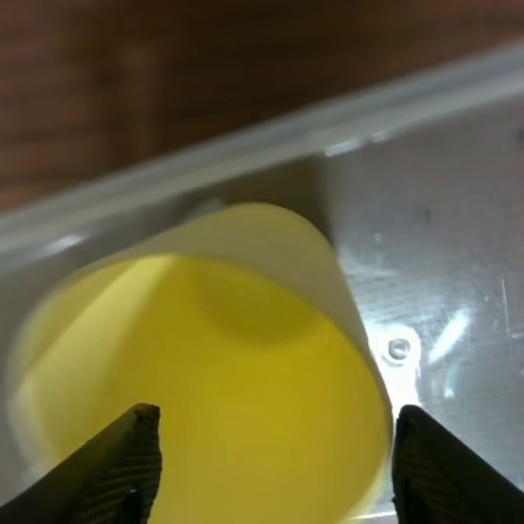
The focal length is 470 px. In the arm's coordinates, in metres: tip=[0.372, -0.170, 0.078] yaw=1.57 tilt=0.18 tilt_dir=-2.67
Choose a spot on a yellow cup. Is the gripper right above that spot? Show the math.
Yellow cup: at (204, 326)
Going straight down, the gripper lands at: (283, 299)
Error right in the image ≈ -0.027 m
Error up in the image ≈ -0.008 m
Image right, in the arm's axes = (cos(yaw), sin(yaw)) = (cos(1.57), sin(1.57)) = (0.001, 1.000)
Image up, in the arm's axes = (-sin(yaw), cos(yaw)) = (-1.000, 0.001)
Move = error right × image right + error up × image up = -0.027 × (0.001, 1.000) + (-0.008) × (-1.000, 0.001) = (0.008, -0.027) m
New position = tip + move = (0.372, -0.170) + (0.008, -0.027) = (0.380, -0.197) m
Length of the move = √(0.008² + (-0.027)²) = 0.028 m
Lined up (within 0.02 m)? 0.028 ≥ 0.02, so no
